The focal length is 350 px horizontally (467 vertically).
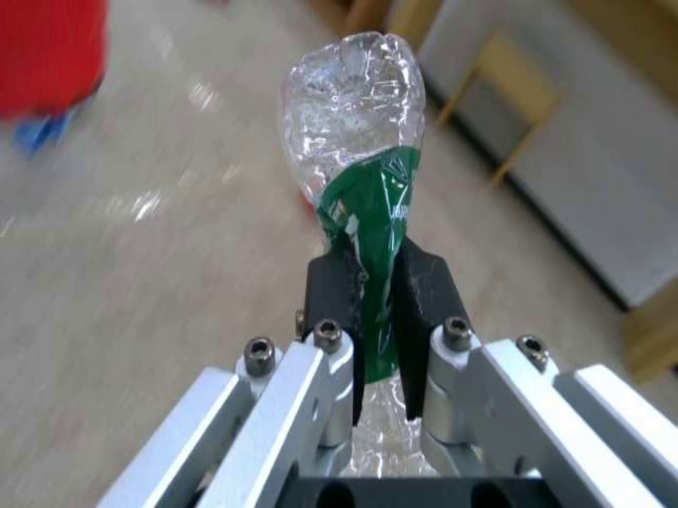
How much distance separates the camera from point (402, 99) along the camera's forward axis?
0.117m

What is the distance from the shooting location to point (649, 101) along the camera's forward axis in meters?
1.413

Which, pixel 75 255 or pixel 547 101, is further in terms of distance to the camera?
pixel 547 101

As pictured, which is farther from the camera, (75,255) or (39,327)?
(75,255)

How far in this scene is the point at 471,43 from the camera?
1677 millimetres

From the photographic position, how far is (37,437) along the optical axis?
0.350 m

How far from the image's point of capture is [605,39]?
1.413m

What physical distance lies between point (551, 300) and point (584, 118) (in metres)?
0.693

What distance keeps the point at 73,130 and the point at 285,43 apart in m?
0.888

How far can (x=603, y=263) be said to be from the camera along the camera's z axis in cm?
159.4

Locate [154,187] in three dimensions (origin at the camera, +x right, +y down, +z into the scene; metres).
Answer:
(-0.328, -0.085, 0.603)

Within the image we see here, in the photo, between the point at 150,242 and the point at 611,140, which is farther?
the point at 611,140

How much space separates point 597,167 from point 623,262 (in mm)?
347

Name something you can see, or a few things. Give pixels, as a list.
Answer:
- crushed clear bottle (367, 190)

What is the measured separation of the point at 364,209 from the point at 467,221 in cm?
124.9

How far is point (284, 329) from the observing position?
586 mm

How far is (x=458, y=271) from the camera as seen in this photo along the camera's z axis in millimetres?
1025

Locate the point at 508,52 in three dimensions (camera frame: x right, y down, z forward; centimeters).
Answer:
(68.3, -61.2, 140.3)
